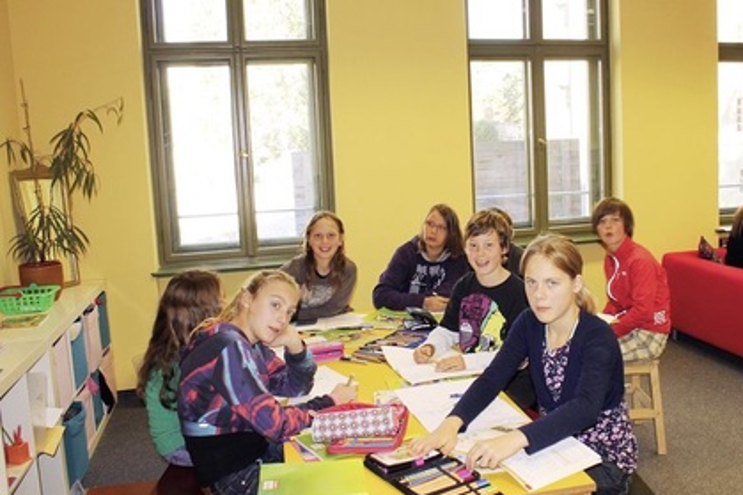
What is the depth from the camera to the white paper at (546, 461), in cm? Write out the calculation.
Edges: (512, 477), (588, 447)
Actual size parallel to the image plane ≈ 19.1 cm
Apparent size = √((588 - 512)² + (477 - 447)²) = 82 px
Focal length ≈ 830 px
Depth = focal length · actual size / apparent size = 830 · 19.1 / 82 = 193.3 cm
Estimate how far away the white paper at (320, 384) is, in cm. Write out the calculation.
Edges: (288, 403), (337, 371)
Actual size parallel to the image plane ≈ 19.1 cm
Apparent size = √((337 - 288)² + (403 - 371)²) = 59 px
Depth = focal length · actual size / apparent size = 830 · 19.1 / 59 = 268.7 cm
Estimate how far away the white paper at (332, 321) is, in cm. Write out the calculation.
Edges: (297, 325), (365, 320)
Actual size parallel to the image plane ≈ 30.0 cm
Apparent size = √((365 - 297)² + (325 - 320)²) = 68 px
Depth = focal length · actual size / apparent size = 830 · 30.0 / 68 = 366.2 cm
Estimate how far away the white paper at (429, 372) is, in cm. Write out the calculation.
Edges: (381, 349), (495, 355)
Actual size parallel to the image plane ≈ 38.6 cm
Apparent size = √((495 - 381)² + (355 - 349)²) = 114 px
Depth = focal length · actual size / apparent size = 830 · 38.6 / 114 = 281.0 cm
